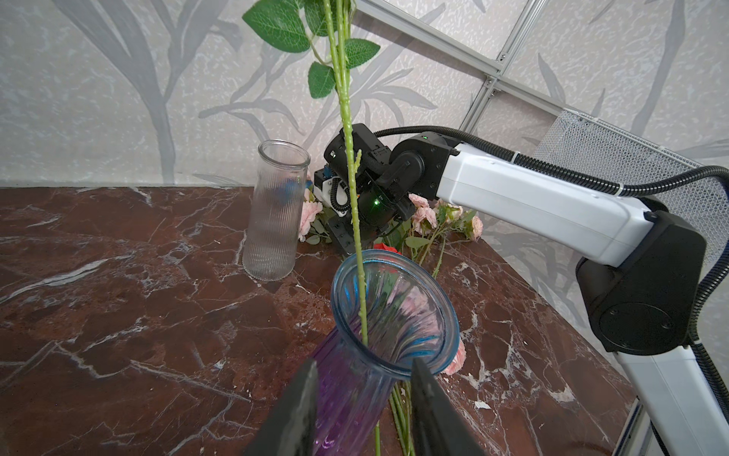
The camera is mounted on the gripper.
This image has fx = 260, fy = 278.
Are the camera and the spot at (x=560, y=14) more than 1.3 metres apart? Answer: No.
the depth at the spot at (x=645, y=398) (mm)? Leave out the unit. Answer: 268
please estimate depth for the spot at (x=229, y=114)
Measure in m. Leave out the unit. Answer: 0.516
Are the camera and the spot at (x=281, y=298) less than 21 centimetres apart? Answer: No.
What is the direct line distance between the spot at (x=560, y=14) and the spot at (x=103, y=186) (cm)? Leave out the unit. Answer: 107.3
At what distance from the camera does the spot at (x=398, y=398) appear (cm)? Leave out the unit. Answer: 35.7
